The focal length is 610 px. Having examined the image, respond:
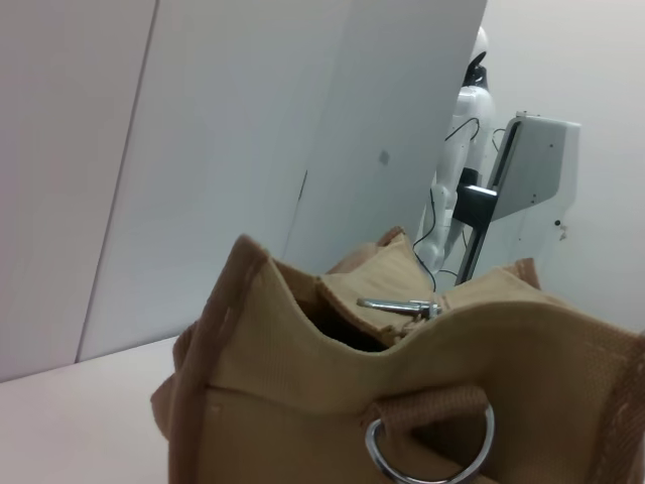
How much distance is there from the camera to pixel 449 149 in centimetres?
214.6

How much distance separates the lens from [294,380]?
19.4 cm

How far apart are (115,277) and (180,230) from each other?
3.74 inches

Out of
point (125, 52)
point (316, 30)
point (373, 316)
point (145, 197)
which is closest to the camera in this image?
point (373, 316)

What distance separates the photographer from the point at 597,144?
9.217 feet

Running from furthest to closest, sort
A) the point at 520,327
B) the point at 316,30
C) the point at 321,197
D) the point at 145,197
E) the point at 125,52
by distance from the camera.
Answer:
the point at 321,197 > the point at 316,30 > the point at 145,197 > the point at 125,52 > the point at 520,327

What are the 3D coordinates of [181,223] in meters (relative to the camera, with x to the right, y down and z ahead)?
(-0.152, -0.024, 0.699)

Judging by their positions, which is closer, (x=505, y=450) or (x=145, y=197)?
(x=505, y=450)

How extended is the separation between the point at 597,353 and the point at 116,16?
49.5cm

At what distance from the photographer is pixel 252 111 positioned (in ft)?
2.451

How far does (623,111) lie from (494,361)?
295.8 cm

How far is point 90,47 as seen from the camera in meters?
0.525

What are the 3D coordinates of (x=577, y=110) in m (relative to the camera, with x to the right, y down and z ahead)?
(1.205, -0.618, 2.849)

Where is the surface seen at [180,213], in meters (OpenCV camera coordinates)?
(-0.152, -0.035, 0.692)

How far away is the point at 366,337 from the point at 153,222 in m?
0.495

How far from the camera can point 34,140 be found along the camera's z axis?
1.665ft

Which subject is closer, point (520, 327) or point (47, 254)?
point (520, 327)

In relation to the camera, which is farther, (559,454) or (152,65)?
(152,65)

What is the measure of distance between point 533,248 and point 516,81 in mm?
1174

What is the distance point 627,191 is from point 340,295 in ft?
9.500

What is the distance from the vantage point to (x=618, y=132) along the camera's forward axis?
277.2cm

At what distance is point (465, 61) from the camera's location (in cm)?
122.5

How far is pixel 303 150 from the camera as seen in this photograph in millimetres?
869
